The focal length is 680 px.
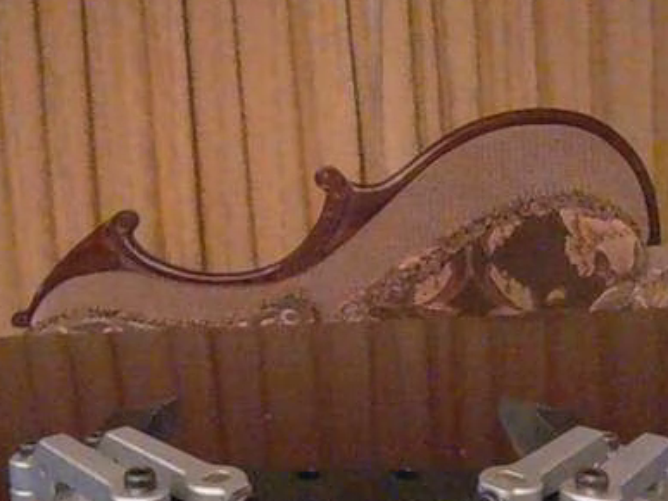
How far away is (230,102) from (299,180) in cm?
35.2

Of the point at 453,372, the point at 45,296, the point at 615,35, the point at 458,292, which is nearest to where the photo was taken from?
the point at 453,372

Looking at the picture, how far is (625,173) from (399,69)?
83.4 cm

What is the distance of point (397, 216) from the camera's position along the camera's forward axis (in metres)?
1.73

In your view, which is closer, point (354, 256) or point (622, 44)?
point (354, 256)

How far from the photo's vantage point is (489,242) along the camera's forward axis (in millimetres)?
1477

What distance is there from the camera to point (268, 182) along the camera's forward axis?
7.584 feet

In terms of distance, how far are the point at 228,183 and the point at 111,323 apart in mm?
852

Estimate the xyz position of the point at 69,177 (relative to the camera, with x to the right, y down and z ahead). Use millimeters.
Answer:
(-935, -261, 2351)

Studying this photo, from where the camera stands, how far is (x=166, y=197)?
233.3 cm

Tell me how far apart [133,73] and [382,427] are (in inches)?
85.69

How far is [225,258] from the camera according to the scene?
2.35 metres

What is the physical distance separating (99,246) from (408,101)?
1.08 m

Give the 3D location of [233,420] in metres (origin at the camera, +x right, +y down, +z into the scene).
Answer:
(-0.055, 0.094, 0.369)

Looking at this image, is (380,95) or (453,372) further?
(380,95)

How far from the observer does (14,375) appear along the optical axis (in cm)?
48.4

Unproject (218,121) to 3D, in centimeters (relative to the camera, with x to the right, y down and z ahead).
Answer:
(-39.5, -43.9, 229.1)

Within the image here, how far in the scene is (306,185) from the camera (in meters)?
2.29

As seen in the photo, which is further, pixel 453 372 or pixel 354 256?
pixel 354 256

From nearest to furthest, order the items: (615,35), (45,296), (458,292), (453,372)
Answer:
(453,372) → (458,292) → (45,296) → (615,35)

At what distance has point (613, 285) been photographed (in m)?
1.41

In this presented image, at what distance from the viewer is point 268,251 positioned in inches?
92.37

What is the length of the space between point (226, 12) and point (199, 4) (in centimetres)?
9.9
